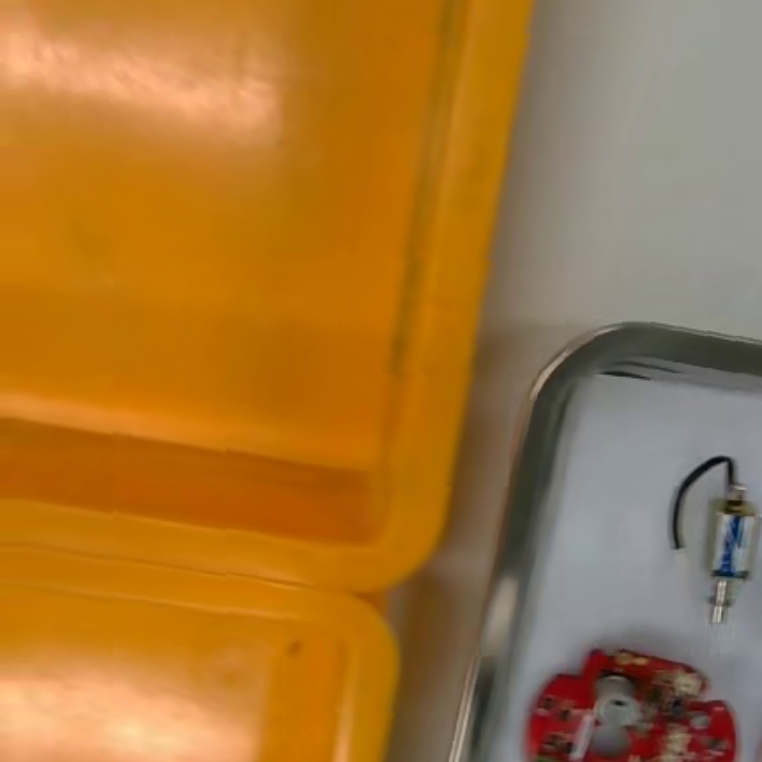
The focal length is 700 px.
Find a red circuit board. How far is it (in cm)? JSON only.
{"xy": [681, 752], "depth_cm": 30.0}
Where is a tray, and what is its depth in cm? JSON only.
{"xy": [584, 534], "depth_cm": 28.7}
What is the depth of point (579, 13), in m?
0.235
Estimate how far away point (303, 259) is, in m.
0.256
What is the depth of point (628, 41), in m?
0.238
